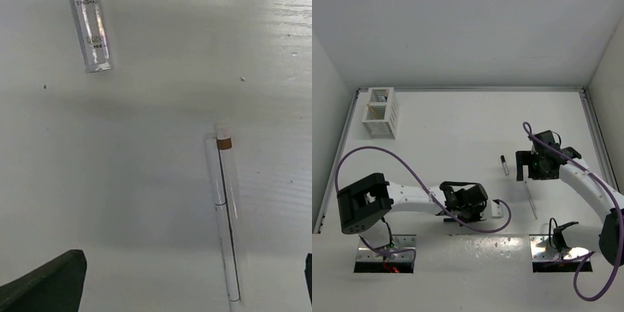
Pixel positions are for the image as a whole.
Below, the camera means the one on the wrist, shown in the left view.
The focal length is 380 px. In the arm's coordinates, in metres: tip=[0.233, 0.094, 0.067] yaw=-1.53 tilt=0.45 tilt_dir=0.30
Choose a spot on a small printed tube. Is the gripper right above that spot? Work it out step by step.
Small printed tube: pixel (91, 19)
Where the gripper would land: (212, 179)
Offset right in the image ≈ -0.063 m
Offset up in the image ≈ 0.088 m
Image right, in the arm's axes = (cos(yaw), sin(yaw)) = (cos(-1.53), sin(-1.53)) = (0.041, -0.999)
Image up, in the arm's axes = (-sin(yaw), cos(yaw)) = (0.999, 0.041)
Move = offset right * image right + offset up * image up = -0.063 * (0.041, -0.999) + 0.088 * (0.999, 0.041) = (0.085, 0.067) m
Target = tip + move = (0.233, 0.094) + (0.085, 0.067) = (0.318, 0.161) m
Distance to move = sqrt(0.085^2 + 0.067^2) = 0.108 m
Lined up (within 0.02 m)? 0.108 >= 0.02, so no
